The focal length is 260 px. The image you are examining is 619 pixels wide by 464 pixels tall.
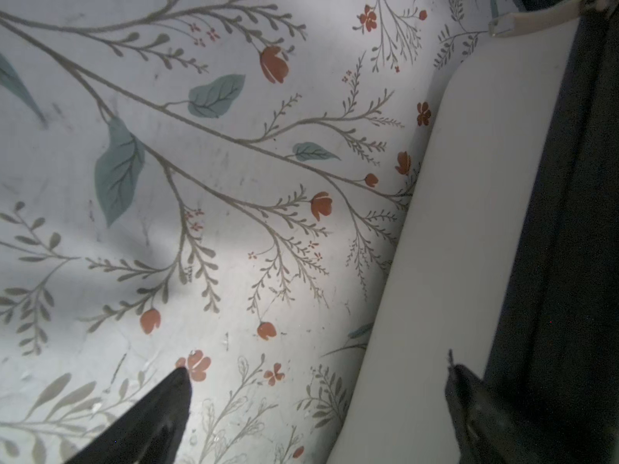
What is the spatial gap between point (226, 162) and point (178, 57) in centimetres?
4.5

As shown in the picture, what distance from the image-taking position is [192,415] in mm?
133

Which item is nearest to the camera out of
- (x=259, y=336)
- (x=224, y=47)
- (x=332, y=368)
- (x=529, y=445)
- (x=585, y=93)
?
(x=529, y=445)

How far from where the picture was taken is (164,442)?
8.3 cm

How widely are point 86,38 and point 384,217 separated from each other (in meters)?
0.171

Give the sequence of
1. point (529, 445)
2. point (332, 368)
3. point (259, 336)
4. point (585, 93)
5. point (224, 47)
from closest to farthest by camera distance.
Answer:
point (529, 445) < point (585, 93) < point (224, 47) < point (259, 336) < point (332, 368)

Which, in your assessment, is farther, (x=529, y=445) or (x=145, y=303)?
(x=145, y=303)

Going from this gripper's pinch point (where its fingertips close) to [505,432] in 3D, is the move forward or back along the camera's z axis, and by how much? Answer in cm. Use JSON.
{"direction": "back", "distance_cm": 3.0}

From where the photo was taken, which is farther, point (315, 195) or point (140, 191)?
point (315, 195)

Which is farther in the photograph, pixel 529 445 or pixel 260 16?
pixel 260 16

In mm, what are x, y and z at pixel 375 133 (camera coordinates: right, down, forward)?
(44, -61, 172)

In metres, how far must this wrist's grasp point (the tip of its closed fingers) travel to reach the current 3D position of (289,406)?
0.083

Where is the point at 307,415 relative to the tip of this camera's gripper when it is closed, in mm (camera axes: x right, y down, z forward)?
(-3, 59, 72)

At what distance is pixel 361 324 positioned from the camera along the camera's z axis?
0.594 feet

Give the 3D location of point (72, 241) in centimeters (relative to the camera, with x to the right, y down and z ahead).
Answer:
(-9.4, 0.4, 10.6)

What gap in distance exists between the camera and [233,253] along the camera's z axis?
136 millimetres

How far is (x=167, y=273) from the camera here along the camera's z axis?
12.3 cm

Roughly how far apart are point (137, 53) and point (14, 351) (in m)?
0.118

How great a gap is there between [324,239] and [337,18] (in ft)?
0.400

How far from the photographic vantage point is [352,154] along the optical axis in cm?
16.5

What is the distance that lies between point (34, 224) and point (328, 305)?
140 mm

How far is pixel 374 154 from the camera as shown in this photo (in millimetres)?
174

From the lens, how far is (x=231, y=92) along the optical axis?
0.423ft

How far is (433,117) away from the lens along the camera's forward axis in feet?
0.647

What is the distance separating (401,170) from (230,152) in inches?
4.70

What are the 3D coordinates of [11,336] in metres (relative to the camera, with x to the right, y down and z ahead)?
(-0.111, 0.036, 0.101)

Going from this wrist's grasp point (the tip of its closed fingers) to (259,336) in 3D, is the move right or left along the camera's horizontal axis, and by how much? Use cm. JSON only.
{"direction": "left", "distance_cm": 3.0}
